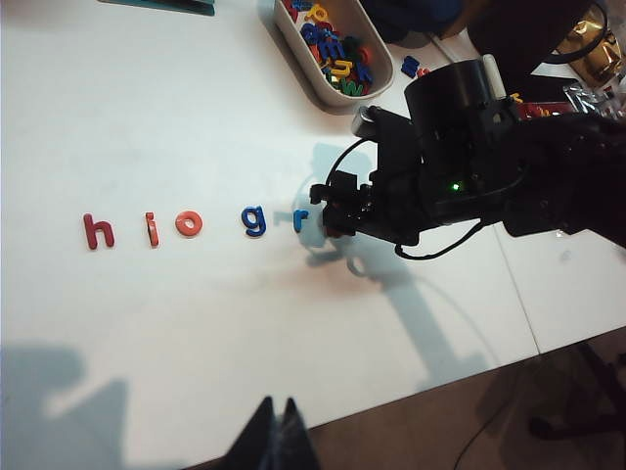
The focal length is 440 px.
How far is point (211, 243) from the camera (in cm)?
43.9
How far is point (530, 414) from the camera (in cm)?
147.2
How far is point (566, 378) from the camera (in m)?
1.597
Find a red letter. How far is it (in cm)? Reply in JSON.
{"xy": [186, 215], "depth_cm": 43.3}
